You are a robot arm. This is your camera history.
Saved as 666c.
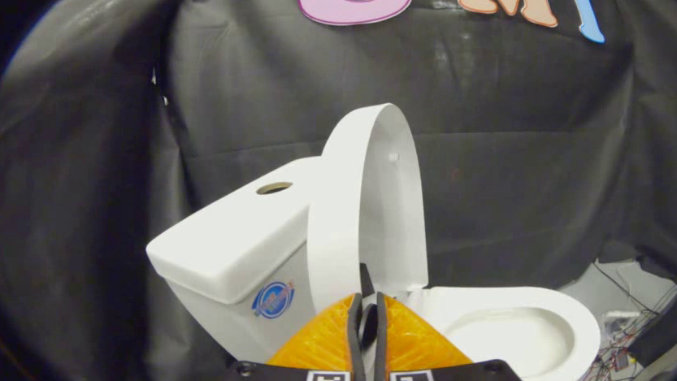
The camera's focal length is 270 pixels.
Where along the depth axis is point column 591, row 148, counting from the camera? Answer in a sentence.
I'd estimate 572 mm.
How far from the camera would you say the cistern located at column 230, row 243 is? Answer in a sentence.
The cistern located at column 230, row 243 sits about 194 mm away.
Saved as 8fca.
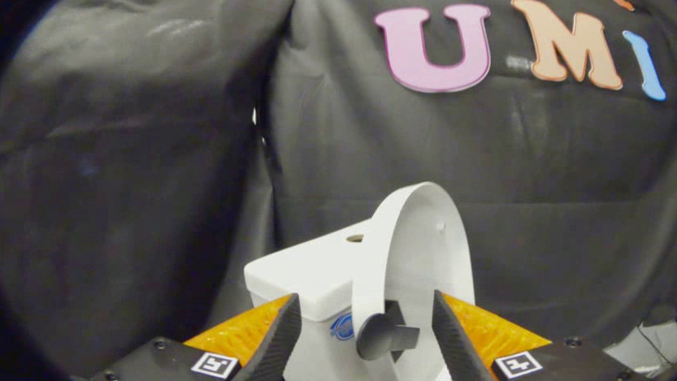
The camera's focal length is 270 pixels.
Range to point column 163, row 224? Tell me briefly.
About 355 mm.
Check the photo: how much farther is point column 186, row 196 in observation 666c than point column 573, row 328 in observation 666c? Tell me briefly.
252 mm farther.
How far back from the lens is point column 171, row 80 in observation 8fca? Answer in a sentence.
Its depth is about 338 mm.
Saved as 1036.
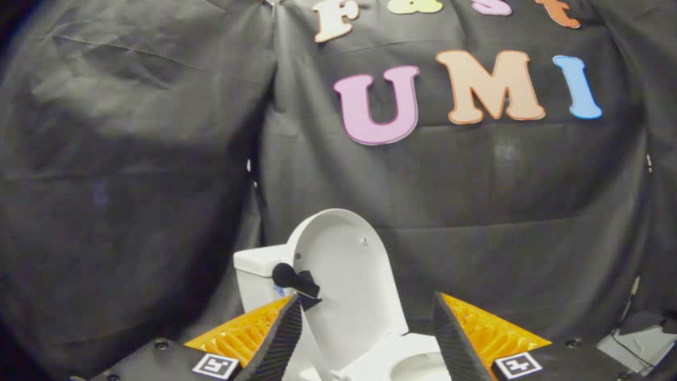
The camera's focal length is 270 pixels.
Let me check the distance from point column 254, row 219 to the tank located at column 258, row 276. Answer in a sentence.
That's roughly 473 mm.
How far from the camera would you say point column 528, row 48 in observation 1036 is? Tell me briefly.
660 mm.
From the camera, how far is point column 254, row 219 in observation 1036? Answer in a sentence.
It's roughly 872 mm from the lens.
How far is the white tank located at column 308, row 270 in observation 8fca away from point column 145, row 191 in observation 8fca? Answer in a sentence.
I'd say 287 mm.
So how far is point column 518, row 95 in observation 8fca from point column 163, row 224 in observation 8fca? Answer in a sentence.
My estimate is 810 mm.
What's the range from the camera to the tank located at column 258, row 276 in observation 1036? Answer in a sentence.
The tank located at column 258, row 276 in observation 1036 sits about 427 mm away.
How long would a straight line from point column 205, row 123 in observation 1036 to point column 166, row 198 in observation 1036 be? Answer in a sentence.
It comes to 265 mm.
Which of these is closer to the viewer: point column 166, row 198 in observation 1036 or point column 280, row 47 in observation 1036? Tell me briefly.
Point column 166, row 198 in observation 1036.
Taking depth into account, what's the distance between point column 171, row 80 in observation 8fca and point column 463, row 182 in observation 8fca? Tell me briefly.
Close to 667 mm.
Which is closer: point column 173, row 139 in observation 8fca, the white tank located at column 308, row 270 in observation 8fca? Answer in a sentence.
Pretty sure it's the white tank located at column 308, row 270 in observation 8fca.
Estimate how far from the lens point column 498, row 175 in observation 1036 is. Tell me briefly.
About 722 mm.
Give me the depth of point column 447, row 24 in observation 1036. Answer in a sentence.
It's 760 mm away.
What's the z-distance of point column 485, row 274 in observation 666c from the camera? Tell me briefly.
Close to 727 mm.
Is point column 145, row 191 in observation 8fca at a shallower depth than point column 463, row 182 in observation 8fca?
Yes.
